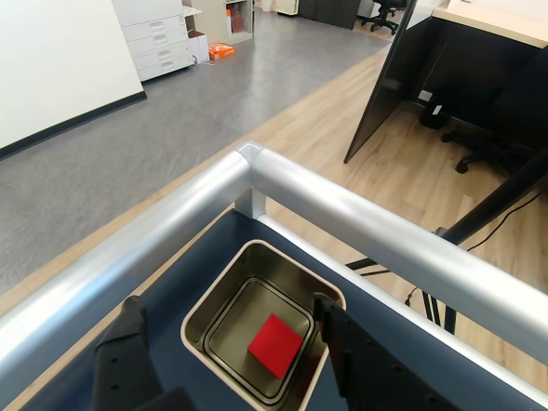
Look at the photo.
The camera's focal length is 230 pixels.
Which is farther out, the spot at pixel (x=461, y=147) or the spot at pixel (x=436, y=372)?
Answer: The spot at pixel (x=461, y=147).
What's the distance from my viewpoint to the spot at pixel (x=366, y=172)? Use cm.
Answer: 126.8 cm.
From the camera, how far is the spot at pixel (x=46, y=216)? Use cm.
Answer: 93.8 cm.
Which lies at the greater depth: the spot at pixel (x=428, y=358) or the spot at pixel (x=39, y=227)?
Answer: The spot at pixel (x=39, y=227).
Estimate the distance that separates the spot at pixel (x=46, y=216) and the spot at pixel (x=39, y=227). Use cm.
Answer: 5.3 cm.
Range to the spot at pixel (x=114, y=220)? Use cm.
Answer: 95.8 cm.
